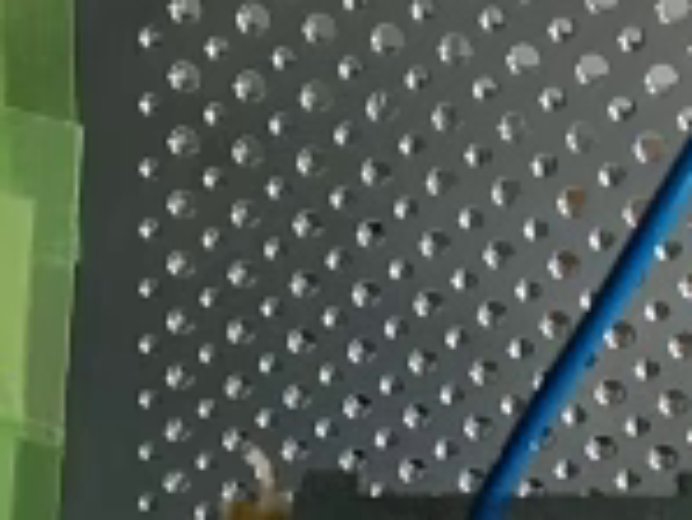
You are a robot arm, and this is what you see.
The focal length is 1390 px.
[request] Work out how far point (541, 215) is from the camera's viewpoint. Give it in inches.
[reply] It's roughly 16.4 inches from the lens.
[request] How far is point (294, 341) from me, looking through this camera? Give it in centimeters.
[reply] Around 45.5 centimeters.
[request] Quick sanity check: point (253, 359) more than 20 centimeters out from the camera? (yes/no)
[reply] yes
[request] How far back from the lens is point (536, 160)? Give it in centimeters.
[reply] Maybe 41.2 centimeters.
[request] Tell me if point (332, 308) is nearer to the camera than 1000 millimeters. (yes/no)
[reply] yes
